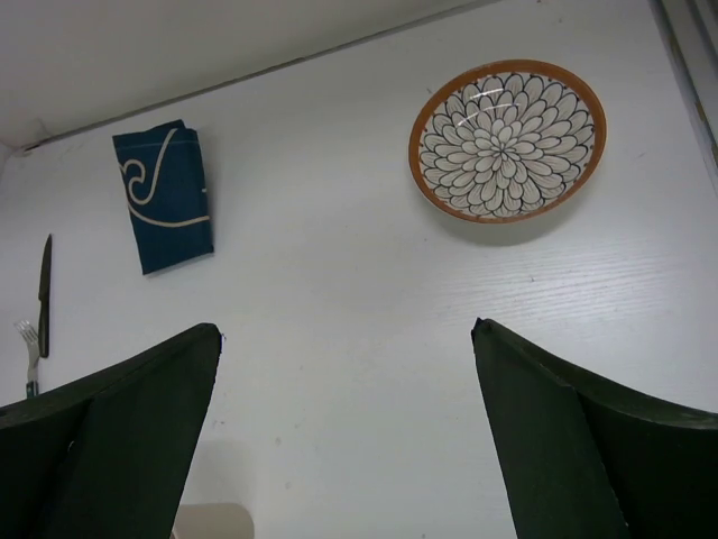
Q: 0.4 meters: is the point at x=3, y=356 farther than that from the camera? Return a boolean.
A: true
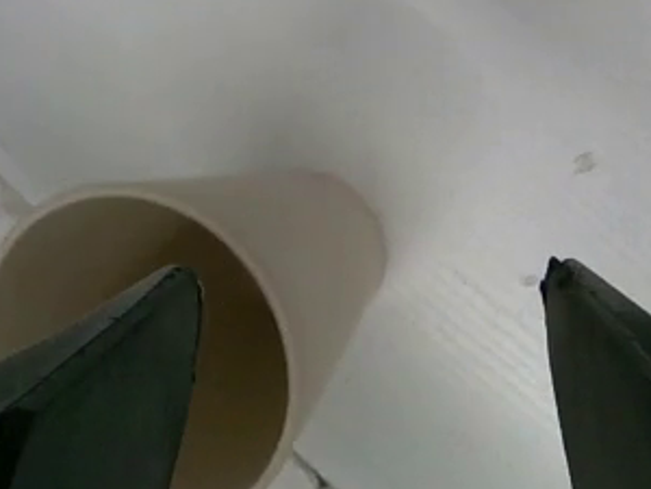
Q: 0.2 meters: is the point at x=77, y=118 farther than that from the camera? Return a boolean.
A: true
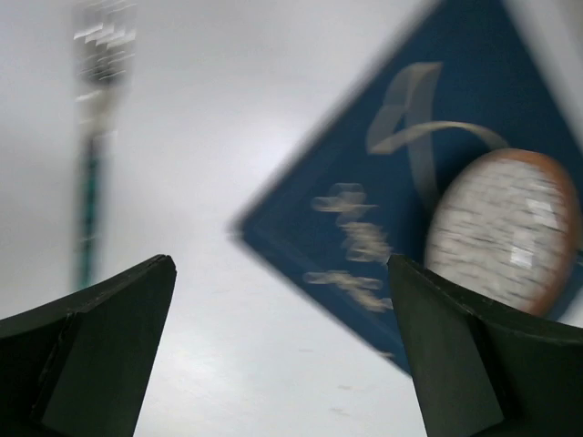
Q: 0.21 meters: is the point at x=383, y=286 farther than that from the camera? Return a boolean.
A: true
